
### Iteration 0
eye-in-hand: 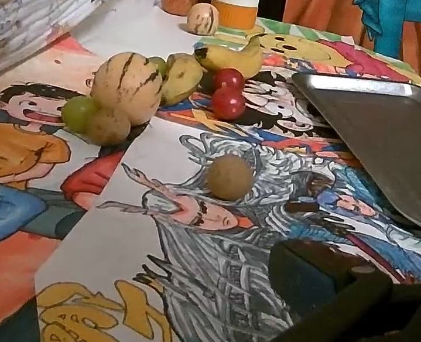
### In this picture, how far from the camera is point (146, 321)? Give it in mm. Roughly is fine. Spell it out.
one hundred sixty millimetres

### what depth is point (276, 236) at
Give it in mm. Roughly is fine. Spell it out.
two hundred thirty-nine millimetres

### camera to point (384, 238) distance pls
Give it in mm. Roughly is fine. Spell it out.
two hundred fifty-five millimetres

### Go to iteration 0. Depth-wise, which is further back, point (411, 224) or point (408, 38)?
point (408, 38)

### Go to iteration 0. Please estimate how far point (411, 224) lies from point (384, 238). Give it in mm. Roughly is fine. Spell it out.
forty-eight millimetres


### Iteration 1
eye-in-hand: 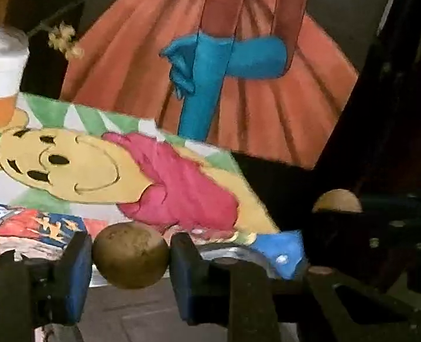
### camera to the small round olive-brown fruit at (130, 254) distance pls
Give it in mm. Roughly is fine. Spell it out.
one hundred forty-seven millimetres

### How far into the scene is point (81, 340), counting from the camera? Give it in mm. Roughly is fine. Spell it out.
two hundred sixty-one millimetres

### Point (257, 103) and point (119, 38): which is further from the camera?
point (257, 103)

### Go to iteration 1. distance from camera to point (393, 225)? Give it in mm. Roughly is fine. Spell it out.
one hundred ninety-five millimetres

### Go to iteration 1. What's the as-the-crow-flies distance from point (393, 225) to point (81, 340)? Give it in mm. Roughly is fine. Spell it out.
two hundred two millimetres

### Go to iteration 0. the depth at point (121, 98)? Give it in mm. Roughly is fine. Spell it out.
two hundred ninety-eight millimetres

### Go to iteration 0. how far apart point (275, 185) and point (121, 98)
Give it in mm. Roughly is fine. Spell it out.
one hundred twenty-three millimetres

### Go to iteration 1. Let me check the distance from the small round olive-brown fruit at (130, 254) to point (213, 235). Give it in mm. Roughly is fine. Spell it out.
two hundred seventy-one millimetres

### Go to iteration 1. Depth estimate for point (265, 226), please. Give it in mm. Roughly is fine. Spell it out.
four hundred ninety-nine millimetres

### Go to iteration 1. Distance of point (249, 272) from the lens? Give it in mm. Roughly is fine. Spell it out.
one hundred three millimetres

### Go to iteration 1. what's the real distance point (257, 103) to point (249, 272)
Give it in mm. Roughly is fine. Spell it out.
eight hundred sixteen millimetres

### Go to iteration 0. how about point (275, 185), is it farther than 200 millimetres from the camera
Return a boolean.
true

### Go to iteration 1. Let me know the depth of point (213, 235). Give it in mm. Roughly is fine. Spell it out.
four hundred fourteen millimetres

